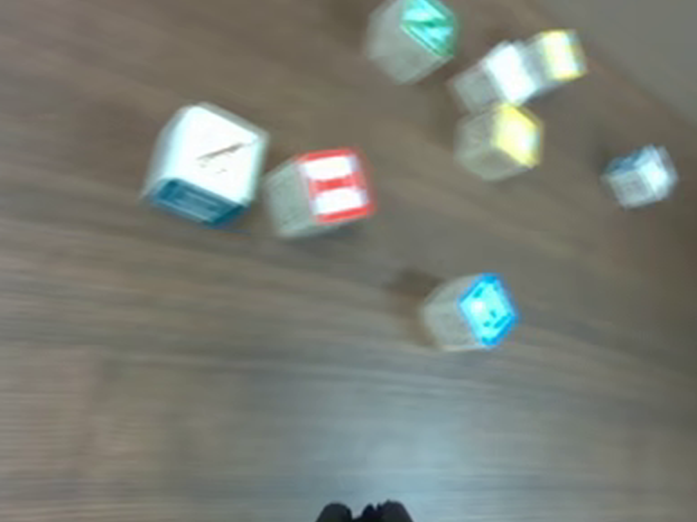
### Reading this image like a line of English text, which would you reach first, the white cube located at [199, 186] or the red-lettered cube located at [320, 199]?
the white cube

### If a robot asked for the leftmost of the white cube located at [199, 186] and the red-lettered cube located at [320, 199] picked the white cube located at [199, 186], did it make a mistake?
no

